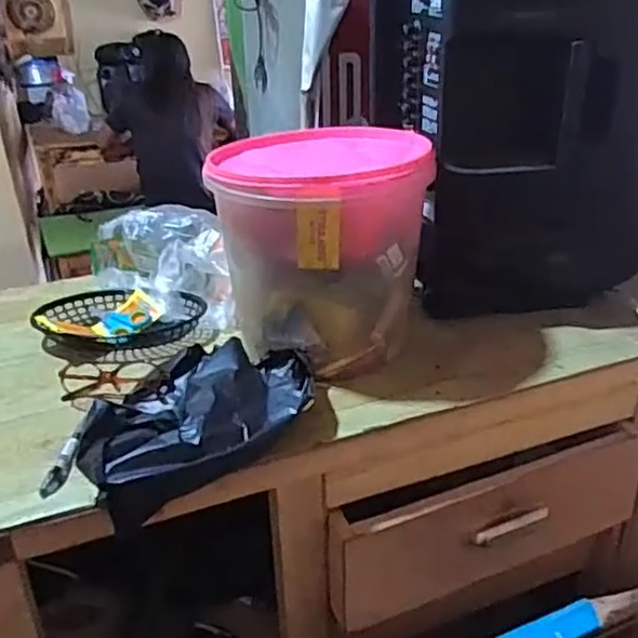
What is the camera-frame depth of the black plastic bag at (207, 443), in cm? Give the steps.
Edge pixels: (89, 481), (302, 356)
Real size across the view ≈ 24.6 cm
Apparent size = √((302 - 89)² + (481 - 356)²) = 247 px
Focal length ≈ 690 px
Distance from the camera = focal length × real size / apparent size = 690 × 24.6 / 247 = 68.7 cm
